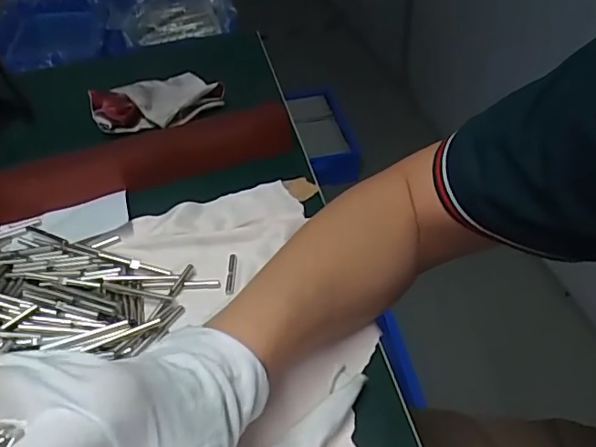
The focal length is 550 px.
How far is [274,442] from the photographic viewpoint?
0.921ft

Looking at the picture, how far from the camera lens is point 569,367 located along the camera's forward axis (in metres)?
0.509

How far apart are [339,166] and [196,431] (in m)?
1.448

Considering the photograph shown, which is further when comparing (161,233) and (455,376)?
(455,376)

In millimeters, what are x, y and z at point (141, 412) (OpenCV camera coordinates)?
(-54, 65, 186)

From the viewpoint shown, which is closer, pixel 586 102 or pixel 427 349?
pixel 586 102

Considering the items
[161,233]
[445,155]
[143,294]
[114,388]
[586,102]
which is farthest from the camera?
[161,233]

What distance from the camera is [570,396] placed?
0.508 m

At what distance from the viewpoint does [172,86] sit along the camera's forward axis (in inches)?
22.56

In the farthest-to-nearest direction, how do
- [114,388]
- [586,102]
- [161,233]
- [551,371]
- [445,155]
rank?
[551,371] → [161,233] → [445,155] → [586,102] → [114,388]

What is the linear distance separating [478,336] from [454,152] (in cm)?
25.4

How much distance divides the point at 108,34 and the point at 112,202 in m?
1.061

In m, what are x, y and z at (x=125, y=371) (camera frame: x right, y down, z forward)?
(-0.061, 0.053, 0.192)

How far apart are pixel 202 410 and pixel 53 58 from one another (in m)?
1.253

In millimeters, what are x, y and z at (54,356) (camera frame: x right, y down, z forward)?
(-90, 49, 199)

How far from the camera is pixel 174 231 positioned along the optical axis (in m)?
0.404

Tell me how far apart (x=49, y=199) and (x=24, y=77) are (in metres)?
0.230

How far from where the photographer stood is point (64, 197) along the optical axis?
0.439m

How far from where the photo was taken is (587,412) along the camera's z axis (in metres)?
0.506

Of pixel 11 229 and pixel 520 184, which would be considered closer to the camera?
pixel 520 184

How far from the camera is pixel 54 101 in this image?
61.0 cm

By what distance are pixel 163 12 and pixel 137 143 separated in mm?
1042

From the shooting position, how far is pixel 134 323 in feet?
1.130
